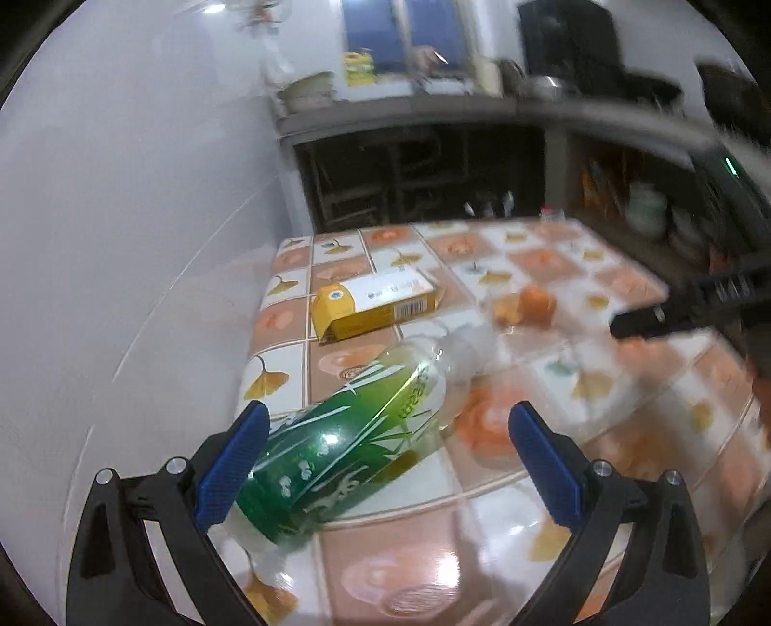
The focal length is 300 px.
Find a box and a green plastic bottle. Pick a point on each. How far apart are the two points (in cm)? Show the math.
Box: at (360, 305), depth ≈ 30.2 cm
Green plastic bottle: at (330, 457), depth ≈ 14.1 cm
Offset across the image ≈ 8.8 cm
Depth offset = 30.2 - 14.1 = 16.1 cm
Distance = √(offset across the image² + depth offset²) = √(8.8² + 16.1²) = 18.3 cm
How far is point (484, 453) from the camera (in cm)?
19.1
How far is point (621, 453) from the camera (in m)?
0.16
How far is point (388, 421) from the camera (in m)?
0.16
